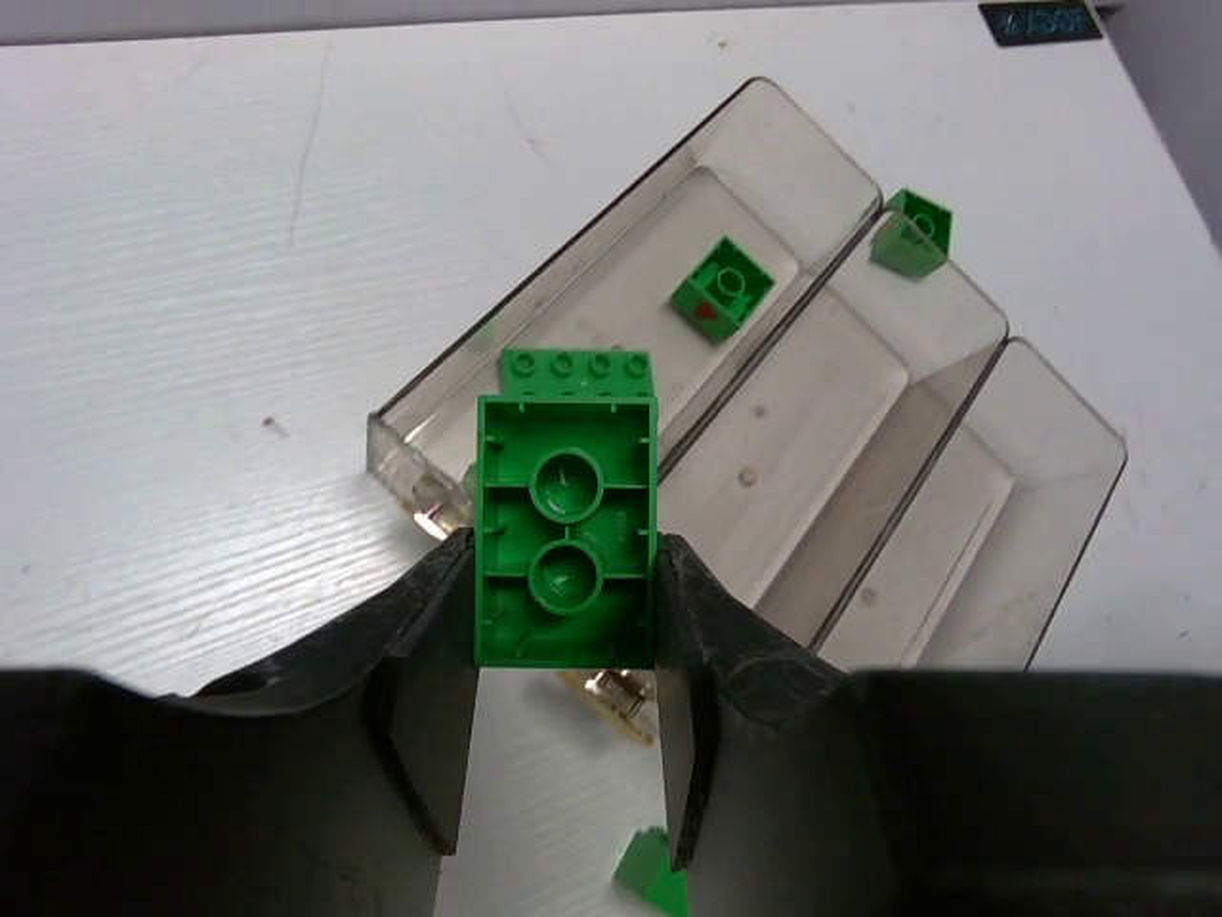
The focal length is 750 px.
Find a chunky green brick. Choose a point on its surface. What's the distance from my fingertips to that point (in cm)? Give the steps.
Where the fingertips would meet: at (569, 550), depth ≈ 14.9 cm
Chunky green brick: at (728, 285), depth ≈ 33.4 cm
Forward = object depth − fingertip depth = 33.4 − 14.9 = 18.5 cm
Right of the fingertips ≈ 6.4 cm
Down from the fingertips ≈ -9.7 cm
Distance = √(forward² + right² + down²) = √(18.5² + 6.4² + (-9.7)²) = 21.8 cm
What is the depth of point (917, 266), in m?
0.335
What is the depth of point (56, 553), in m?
0.244
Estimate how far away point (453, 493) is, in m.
0.224
